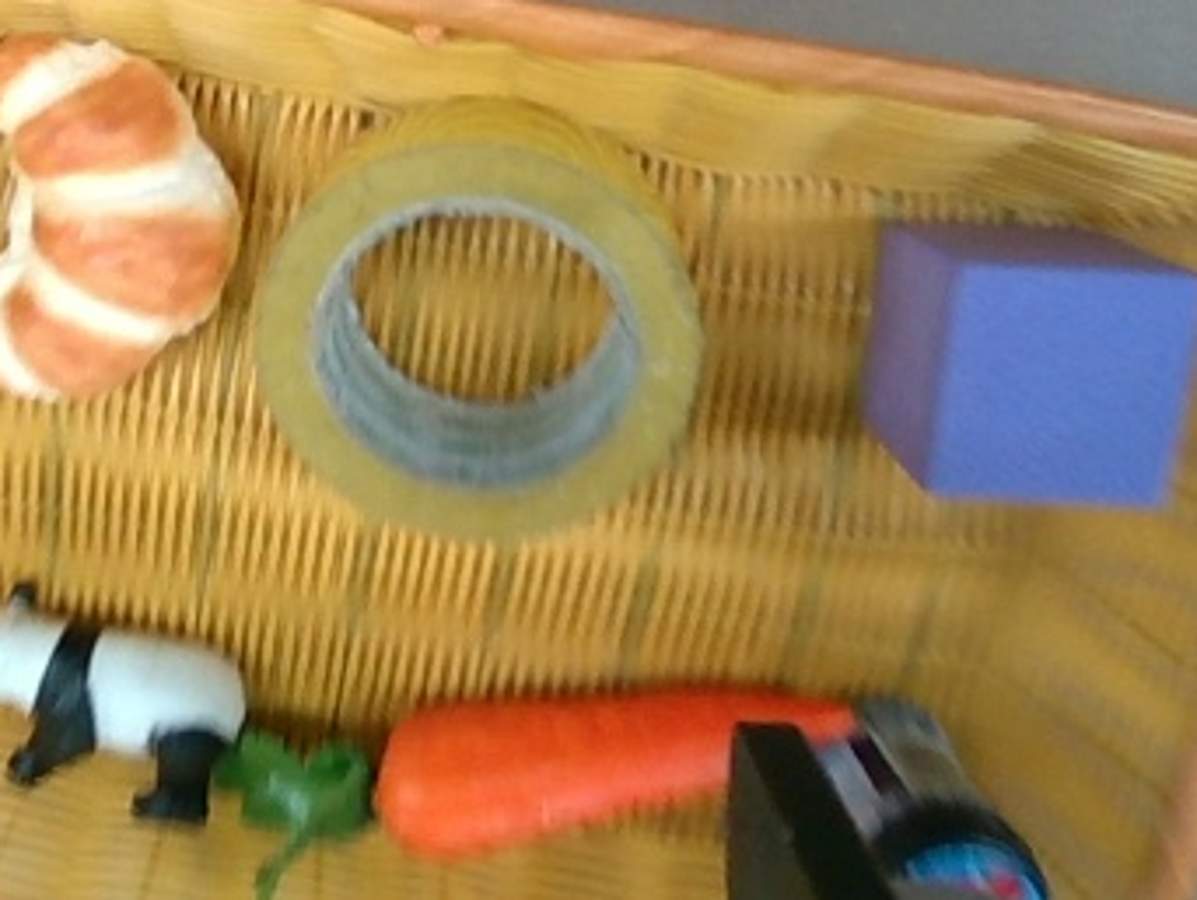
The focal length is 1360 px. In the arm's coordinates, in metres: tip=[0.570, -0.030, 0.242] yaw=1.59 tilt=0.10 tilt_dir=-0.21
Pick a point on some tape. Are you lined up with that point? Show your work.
Tape: pixel (421, 457)
Going straight down, the gripper lands at: (397, 344)
Gap right in the image ≈ 0.008 m
Gap up in the image ≈ -0.022 m
Image right, in the arm's axes = (cos(yaw), sin(yaw)) = (cos(1.59), sin(1.59)) = (-0.019, 1.000)
Image up, in the arm's axes = (-sin(yaw), cos(yaw)) = (-1.000, -0.019)
Move = gap right × image right + gap up × image up = 0.008 × (-0.019, 1.000) + (-0.022) × (-1.000, -0.019) = (0.022, 0.008) m
Target = tip + move = (0.570, -0.030) + (0.022, 0.008) = (0.592, -0.022) m
Distance to move = √(0.022² + 0.008²) = 0.023 m
Lined up (within 0.02 m)? 0.023 ≥ 0.02, so no
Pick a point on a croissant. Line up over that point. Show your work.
Croissant: pixel (117, 253)
Going straight down, the gripper lands at: (397, 344)
Gap right in the image ≈ -0.068 m
Gap up in the image ≈ 0.036 m
Image right, in the arm's axes = (cos(yaw), sin(yaw)) = (cos(1.59), sin(1.59)) = (-0.019, 1.000)
Image up, in the arm's axes = (-sin(yaw), cos(yaw)) = (-1.000, -0.019)
Move = gap right × image right + gap up × image up = -0.068 × (-0.019, 1.000) + 0.036 × (-1.000, -0.019) = (-0.035, -0.069) m
Target = tip + move = (0.570, -0.030) + (-0.035, -0.069) = (0.535, -0.099) m
Distance to move = √((-0.035)² + (-0.069)²) = 0.077 m
Lined up already (within 0.02 m)? 0.077 ≥ 0.02, so no
